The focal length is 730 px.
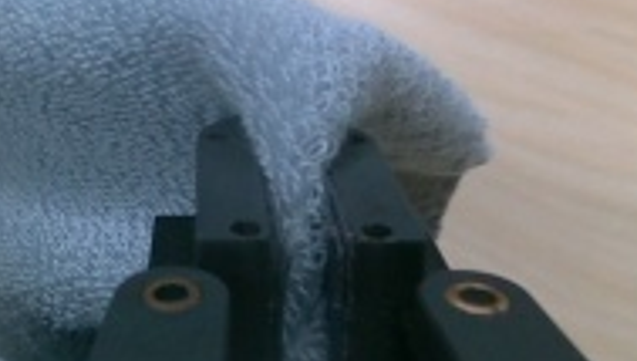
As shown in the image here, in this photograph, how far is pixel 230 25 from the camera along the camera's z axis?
0.116 meters

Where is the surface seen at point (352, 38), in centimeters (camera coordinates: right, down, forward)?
(0.5, -2.2, 11.5)

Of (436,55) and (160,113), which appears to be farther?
(436,55)

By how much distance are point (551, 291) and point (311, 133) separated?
0.525 feet

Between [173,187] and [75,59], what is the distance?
2.8 centimetres

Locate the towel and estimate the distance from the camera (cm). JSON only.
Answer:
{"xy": [58, 119], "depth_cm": 12.6}

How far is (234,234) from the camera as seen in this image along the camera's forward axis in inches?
3.31

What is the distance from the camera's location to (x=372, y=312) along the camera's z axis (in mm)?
84

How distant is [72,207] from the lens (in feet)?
0.428

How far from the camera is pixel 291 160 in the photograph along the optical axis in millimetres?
100

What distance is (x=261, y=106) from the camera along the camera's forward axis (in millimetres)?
108

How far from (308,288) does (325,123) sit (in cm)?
2.3

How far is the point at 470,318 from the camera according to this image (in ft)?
0.245

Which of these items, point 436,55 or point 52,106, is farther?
point 436,55

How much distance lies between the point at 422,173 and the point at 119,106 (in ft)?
0.178

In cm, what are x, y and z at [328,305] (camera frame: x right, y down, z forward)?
(0.1, 1.5, 9.1)

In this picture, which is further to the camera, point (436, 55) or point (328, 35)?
point (436, 55)

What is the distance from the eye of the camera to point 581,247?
9.73 inches
